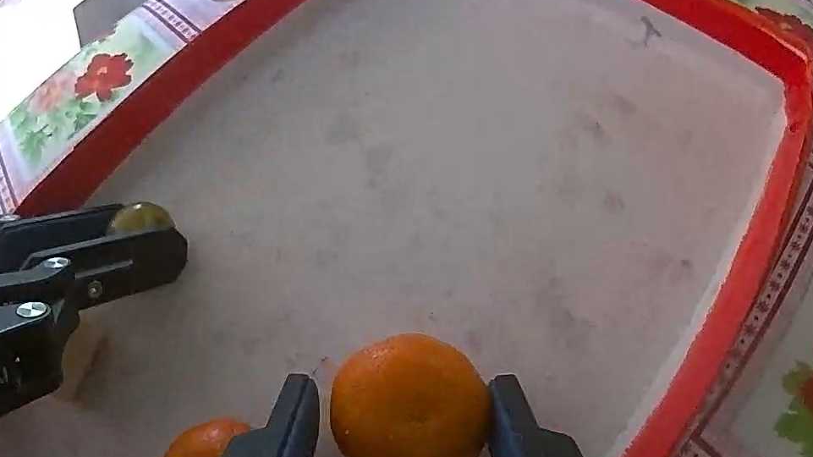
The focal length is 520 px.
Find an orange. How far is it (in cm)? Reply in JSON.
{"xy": [406, 403], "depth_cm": 10.4}
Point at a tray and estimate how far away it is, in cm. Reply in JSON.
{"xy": [500, 135], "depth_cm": 16.9}
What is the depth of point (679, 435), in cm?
9.2
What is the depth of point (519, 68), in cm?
18.2
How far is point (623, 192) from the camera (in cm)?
15.1
